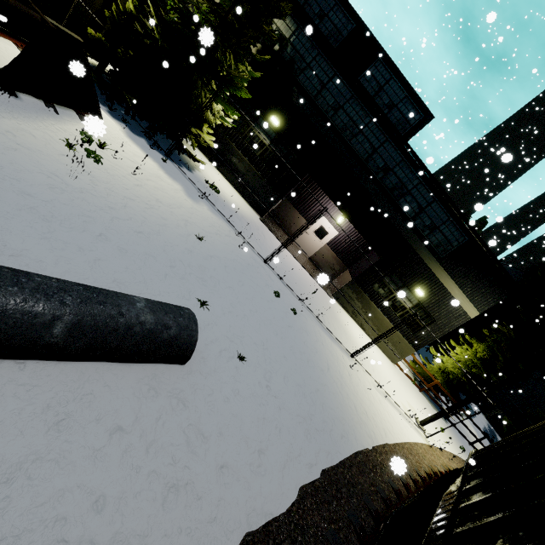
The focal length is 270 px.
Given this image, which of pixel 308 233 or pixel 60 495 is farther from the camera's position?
pixel 308 233

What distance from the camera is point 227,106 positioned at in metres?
10.6

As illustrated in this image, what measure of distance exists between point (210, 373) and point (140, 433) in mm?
1571

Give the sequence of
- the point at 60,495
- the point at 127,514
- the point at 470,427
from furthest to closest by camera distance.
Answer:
the point at 470,427 > the point at 127,514 > the point at 60,495

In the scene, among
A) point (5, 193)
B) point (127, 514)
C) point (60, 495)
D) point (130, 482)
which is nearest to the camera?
point (60, 495)

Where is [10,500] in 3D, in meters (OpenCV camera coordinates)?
(-2.09, 1.82, 2.17)

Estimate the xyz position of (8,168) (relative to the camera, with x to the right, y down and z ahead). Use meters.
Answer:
(-4.15, -1.64, 4.28)

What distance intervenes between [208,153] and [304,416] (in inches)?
530

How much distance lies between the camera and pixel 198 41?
8.41 m

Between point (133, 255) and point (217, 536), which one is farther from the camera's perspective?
point (133, 255)

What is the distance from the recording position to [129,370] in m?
3.61

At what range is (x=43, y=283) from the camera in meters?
2.99

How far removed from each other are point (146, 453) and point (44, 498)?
966 mm

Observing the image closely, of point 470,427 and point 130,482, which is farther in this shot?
point 470,427

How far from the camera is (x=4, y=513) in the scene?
2.11 metres

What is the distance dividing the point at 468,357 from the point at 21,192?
22.9 meters

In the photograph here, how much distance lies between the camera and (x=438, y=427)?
15.2m

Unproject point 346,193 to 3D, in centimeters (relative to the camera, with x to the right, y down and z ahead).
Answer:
(384, -410, 1419)

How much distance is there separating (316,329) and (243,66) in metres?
10.6

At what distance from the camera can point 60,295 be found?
9.95 ft

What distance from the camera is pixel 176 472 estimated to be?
3254 millimetres

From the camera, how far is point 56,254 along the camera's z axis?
3928 mm

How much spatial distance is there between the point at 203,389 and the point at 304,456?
2477 mm
